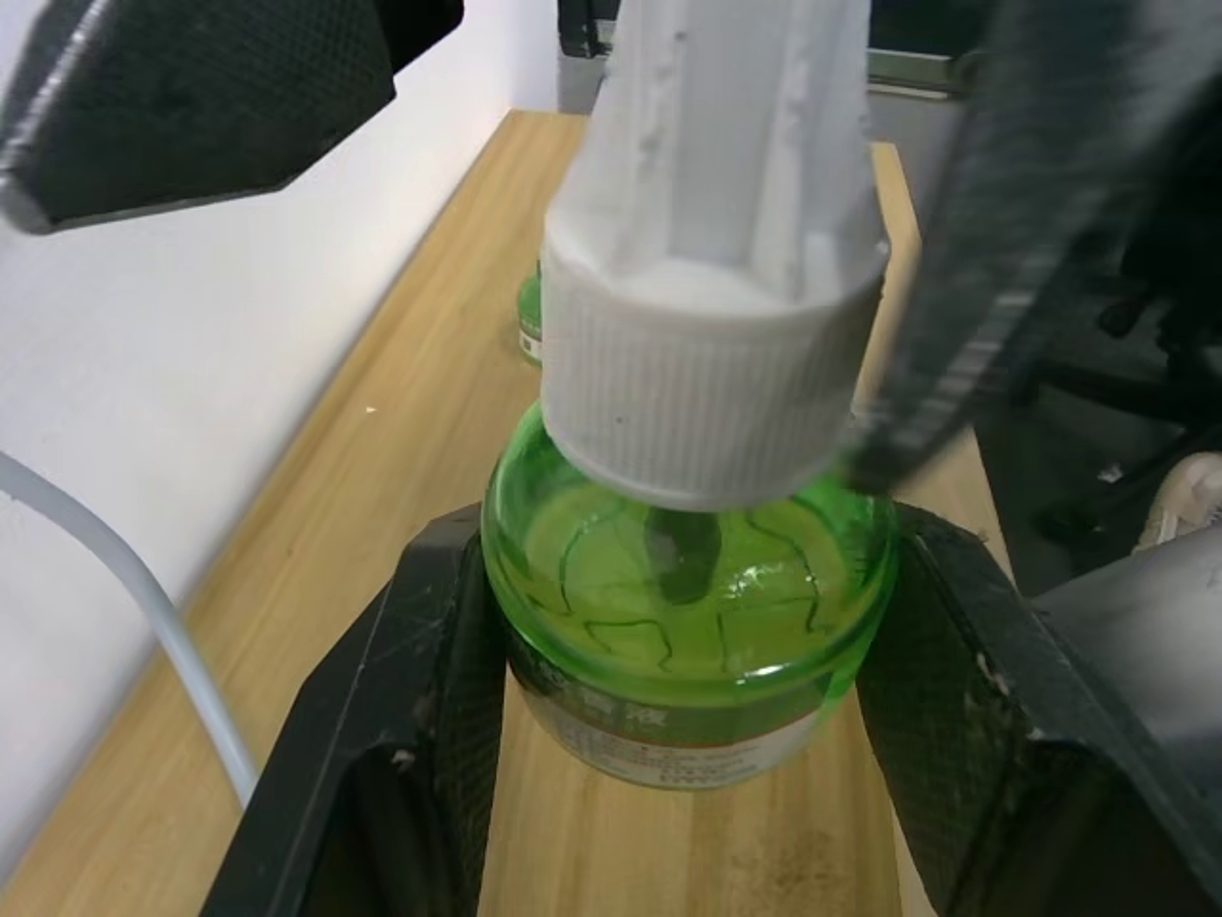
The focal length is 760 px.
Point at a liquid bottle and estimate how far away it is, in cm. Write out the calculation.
Pixel: (690, 612)
Edge pixels: (486, 567), (859, 666)
Span in the image = √((859 - 486)² + (666 - 567)²) = 386 px
Real span ≈ 3.7 cm
Distance = focal length × real span / span in the image = 760 × 3.7 / 386 = 7.3 cm
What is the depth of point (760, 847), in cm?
21.8
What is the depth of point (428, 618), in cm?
6.7
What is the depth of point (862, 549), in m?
0.071
